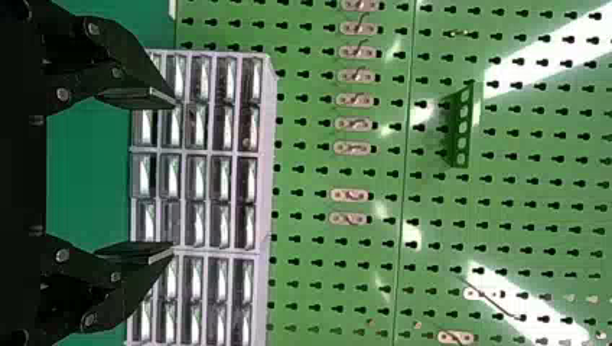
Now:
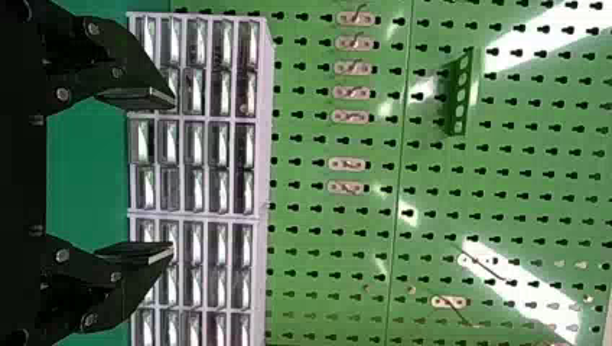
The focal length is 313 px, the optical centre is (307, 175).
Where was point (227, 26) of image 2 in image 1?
[231, 63]
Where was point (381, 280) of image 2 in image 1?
[385, 314]
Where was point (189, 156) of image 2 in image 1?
[191, 190]
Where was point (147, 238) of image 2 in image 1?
hidden
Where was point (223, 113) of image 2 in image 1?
[225, 147]
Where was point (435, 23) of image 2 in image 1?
[435, 57]
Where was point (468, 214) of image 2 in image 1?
[473, 245]
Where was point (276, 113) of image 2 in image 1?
[278, 144]
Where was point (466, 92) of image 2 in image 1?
[468, 125]
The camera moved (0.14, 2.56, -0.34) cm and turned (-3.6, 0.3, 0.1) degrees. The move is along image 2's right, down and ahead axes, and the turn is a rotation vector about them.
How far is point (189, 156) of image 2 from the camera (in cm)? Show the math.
Match in image 1: (191, 190)
Lens distortion: small
Without the rotation = (191, 190) rotated by (3.6, -0.3, -0.1) degrees = (189, 171)
Parallax in y = 171 − 156 = 15 px
Pixels from centre = 171 − 175 = -4 px
Depth = (focal length × move down − pixels from centre × move ahead) ÷ parallax = (313 × 2.56 − (-4) × (-0.34)) ÷ 15 = (801.28 − 1.36) ÷ 15 = 799.92 ÷ 15 = 53.3 cm
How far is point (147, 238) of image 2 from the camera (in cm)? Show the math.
Match in image 1: hidden, so can't triangulate
Depth by eye ≈ 53.7 cm
